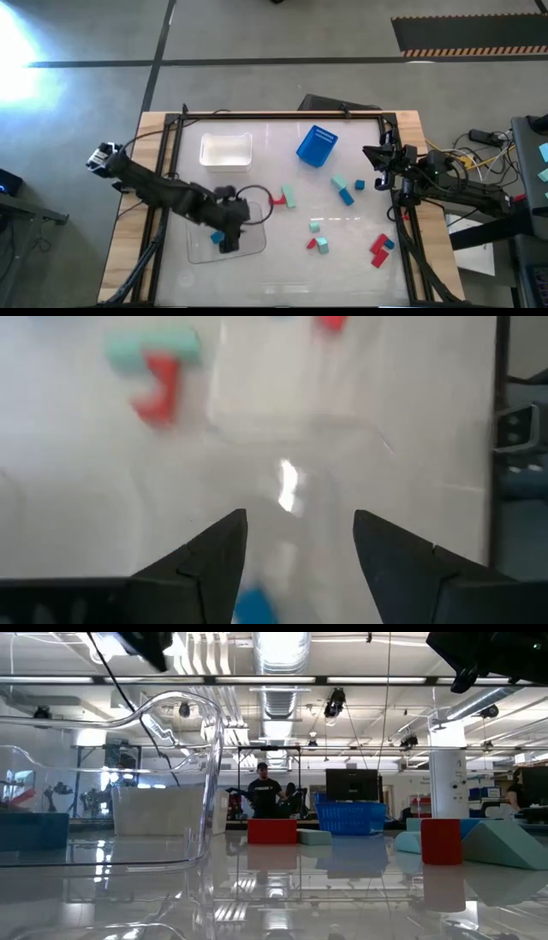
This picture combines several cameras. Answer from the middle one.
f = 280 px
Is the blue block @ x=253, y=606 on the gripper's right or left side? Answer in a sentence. To line up with the blue block @ x=253, y=606, the gripper must shift left.
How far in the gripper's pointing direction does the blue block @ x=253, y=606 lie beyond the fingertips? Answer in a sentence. For the fingertips to be even with the blue block @ x=253, y=606, the arm must advance 9.4 cm.
